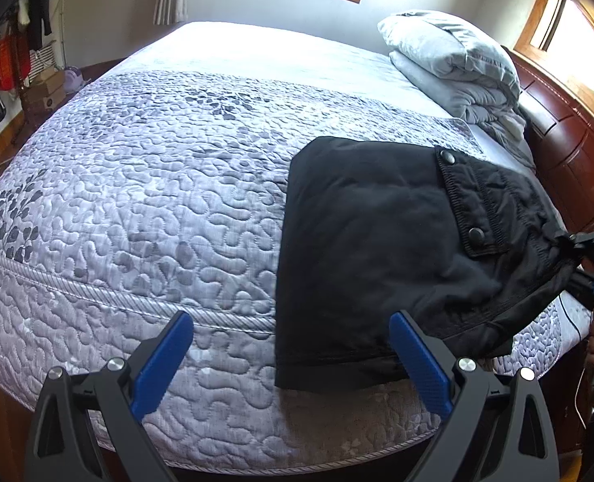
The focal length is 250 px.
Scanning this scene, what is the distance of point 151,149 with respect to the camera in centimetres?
30.8

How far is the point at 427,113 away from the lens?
2.312ft

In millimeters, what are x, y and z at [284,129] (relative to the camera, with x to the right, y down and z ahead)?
(-21, -202, 417)

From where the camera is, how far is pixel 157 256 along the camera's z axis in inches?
8.79

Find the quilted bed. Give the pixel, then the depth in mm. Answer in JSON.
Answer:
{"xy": [148, 207], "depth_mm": 251}

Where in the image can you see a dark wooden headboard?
(565, 142)

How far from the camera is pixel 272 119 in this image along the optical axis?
1.419 feet

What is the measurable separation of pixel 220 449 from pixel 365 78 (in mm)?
1072

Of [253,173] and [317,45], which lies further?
[317,45]

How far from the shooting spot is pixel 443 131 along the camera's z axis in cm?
64.1

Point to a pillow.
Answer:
[452, 61]

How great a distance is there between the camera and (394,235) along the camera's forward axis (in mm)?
171

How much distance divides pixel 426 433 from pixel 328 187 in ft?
0.979

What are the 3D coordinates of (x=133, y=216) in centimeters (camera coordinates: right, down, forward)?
(-18.5, -2.9, 23.8)

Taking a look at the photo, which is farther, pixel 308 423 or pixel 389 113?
pixel 389 113

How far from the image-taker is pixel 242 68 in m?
0.608

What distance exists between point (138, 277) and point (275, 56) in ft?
2.925

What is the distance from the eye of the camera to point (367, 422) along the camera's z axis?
0.186 meters

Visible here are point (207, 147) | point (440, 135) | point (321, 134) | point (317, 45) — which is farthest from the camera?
point (317, 45)

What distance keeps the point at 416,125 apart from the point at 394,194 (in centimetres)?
57.2
